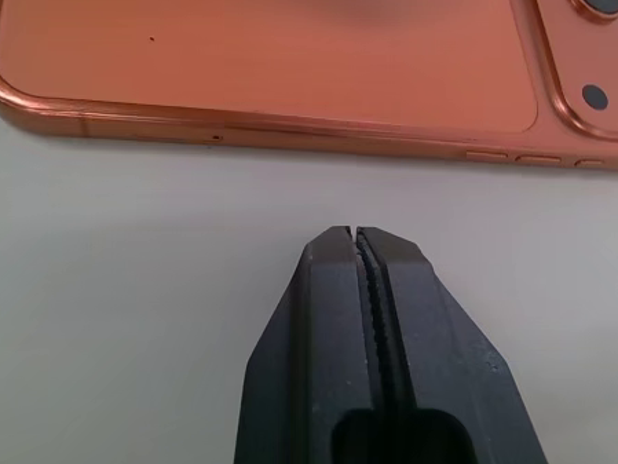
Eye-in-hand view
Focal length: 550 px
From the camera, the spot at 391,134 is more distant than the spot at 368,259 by 3.0 centimeters.
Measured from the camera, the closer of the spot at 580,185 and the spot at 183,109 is the spot at 183,109.
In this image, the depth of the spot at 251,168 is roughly 10.6 centimeters.
